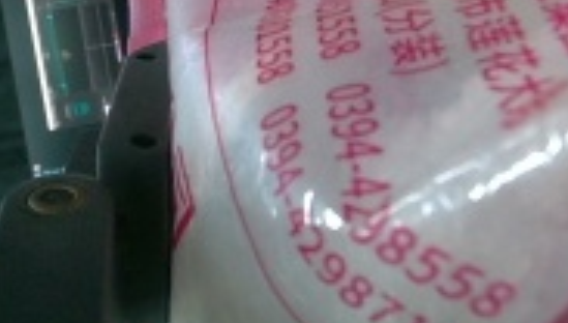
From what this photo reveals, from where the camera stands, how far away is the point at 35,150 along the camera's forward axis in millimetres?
1811

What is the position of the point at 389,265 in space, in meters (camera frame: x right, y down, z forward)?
(0.010, 0.010, 0.068)

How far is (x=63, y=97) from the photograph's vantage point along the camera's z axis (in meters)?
1.790

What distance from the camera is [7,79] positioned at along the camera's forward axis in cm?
213.5

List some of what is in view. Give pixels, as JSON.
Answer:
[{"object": "pink printed bag", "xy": [498, 82]}]

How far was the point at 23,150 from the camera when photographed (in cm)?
218.0

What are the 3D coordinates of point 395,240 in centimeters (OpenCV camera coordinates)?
(1.1, 0.8, 6.8)

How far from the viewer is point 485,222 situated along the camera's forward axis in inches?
2.61

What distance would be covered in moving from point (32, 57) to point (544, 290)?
1866 millimetres

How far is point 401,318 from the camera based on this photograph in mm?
68

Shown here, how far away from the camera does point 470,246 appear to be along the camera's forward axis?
66 mm

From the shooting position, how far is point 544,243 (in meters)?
0.065
